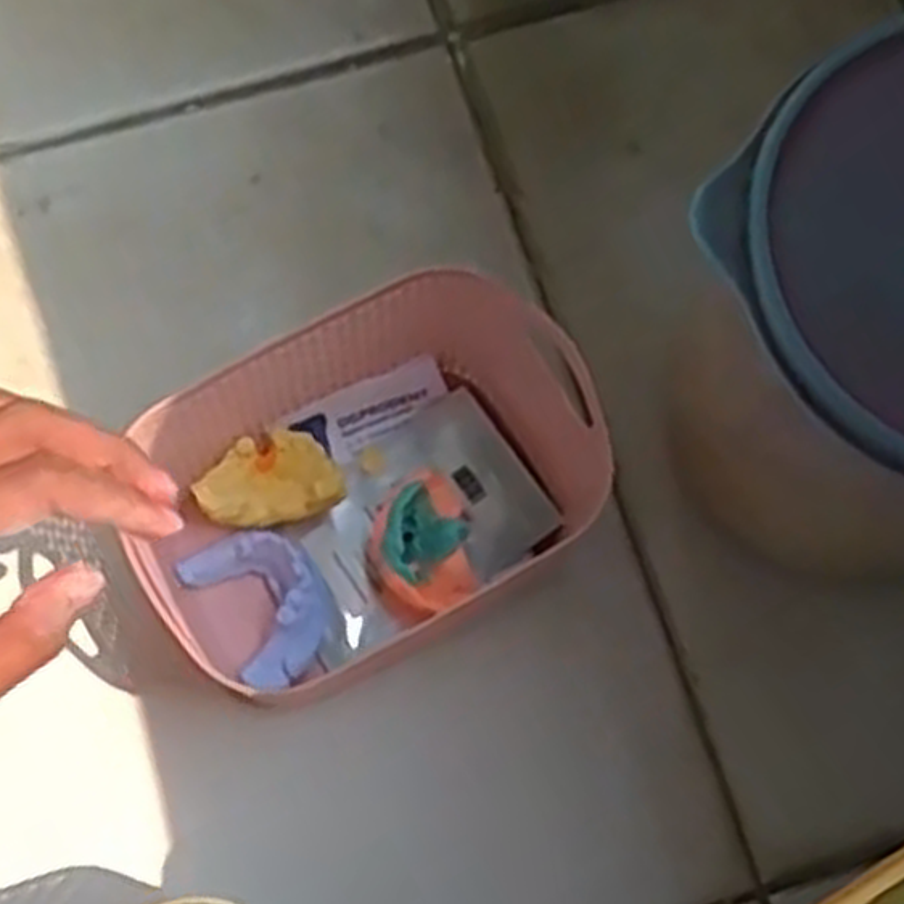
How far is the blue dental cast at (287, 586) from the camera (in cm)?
51.2
